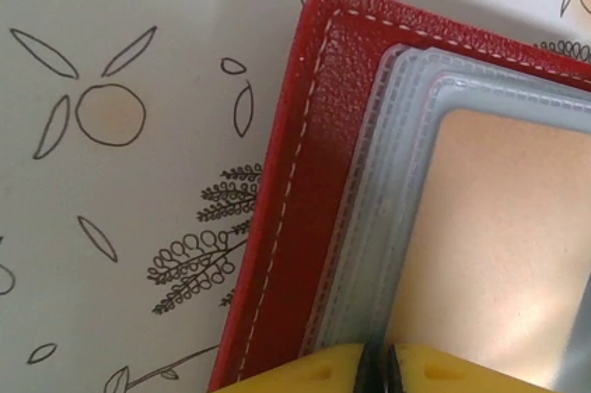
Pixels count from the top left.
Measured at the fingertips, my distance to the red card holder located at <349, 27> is 5.7 centimeters.
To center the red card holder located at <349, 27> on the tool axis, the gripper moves 0.4 centimeters left and 5.6 centimeters up.
